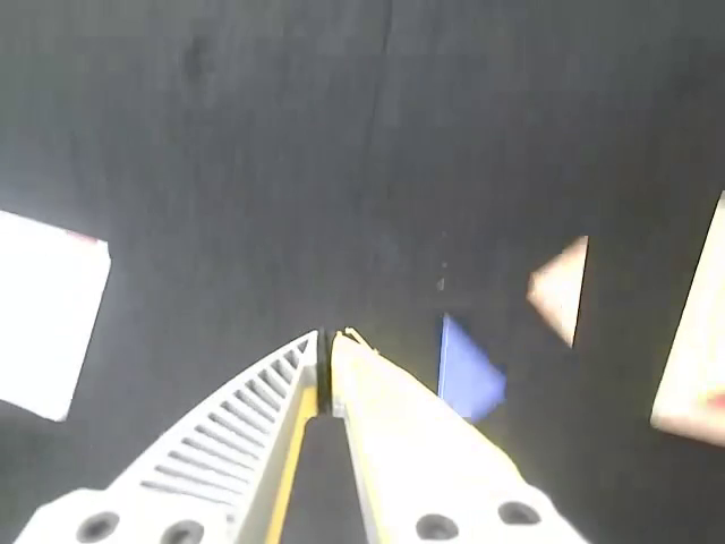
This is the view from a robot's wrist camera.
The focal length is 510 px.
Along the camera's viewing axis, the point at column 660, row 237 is 0.261 meters out.
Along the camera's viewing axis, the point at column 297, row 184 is 0.271 meters out.
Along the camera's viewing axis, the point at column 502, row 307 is 0.269 meters out.
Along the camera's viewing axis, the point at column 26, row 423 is 0.291 meters out.
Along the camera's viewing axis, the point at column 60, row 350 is 0.286 meters out.
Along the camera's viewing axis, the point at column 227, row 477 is 0.081 meters out.
